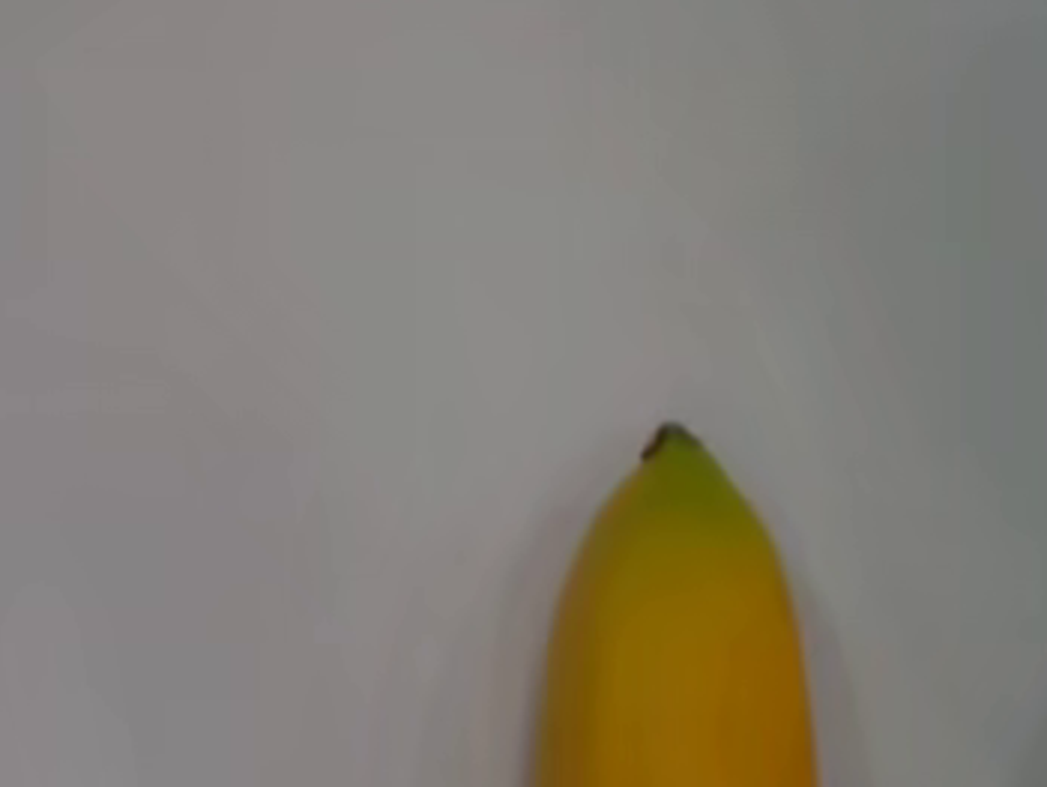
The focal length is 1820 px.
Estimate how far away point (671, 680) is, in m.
0.22
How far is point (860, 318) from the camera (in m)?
0.30
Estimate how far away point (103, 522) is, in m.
0.26
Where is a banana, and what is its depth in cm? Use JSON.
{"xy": [677, 782], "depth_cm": 21.4}
